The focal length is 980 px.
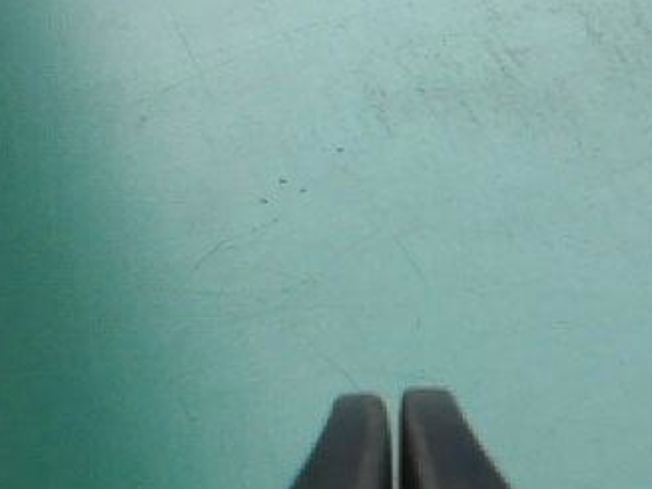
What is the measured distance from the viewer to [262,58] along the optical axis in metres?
0.469

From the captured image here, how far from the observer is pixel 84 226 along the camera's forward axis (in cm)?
39.6

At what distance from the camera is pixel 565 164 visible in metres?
0.401

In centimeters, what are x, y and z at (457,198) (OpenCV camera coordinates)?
(5.3, -1.8, 39.1)

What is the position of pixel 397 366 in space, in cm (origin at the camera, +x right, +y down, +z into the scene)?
(2.4, 4.1, 33.6)

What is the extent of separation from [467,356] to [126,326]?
4.78 inches

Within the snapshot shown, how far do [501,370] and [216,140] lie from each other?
0.552 ft

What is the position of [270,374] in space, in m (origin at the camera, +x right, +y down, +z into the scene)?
(-0.019, 0.044, 0.338)

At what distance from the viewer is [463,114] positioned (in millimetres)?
428

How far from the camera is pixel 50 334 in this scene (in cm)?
35.9

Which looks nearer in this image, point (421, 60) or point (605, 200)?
point (605, 200)

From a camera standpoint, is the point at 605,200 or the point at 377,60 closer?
the point at 605,200

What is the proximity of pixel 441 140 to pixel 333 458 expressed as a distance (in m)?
0.329

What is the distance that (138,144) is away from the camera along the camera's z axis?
16.92 inches

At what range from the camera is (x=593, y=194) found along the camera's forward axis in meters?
0.387

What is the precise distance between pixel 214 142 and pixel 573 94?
0.525 feet

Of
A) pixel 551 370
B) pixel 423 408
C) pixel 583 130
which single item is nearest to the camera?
pixel 423 408

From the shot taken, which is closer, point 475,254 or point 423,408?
point 423,408

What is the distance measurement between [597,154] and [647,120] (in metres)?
0.033

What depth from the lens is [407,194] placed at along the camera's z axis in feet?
1.297

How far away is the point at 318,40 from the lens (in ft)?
1.557

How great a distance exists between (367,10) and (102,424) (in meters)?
0.256

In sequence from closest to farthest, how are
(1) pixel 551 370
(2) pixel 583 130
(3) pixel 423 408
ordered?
(3) pixel 423 408 < (1) pixel 551 370 < (2) pixel 583 130
